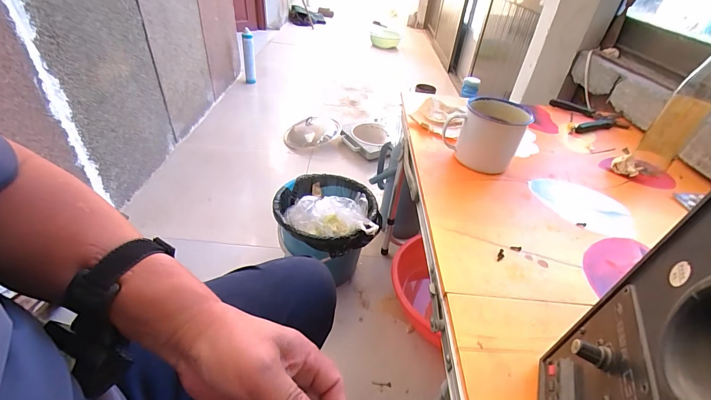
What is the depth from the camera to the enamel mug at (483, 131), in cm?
57.7
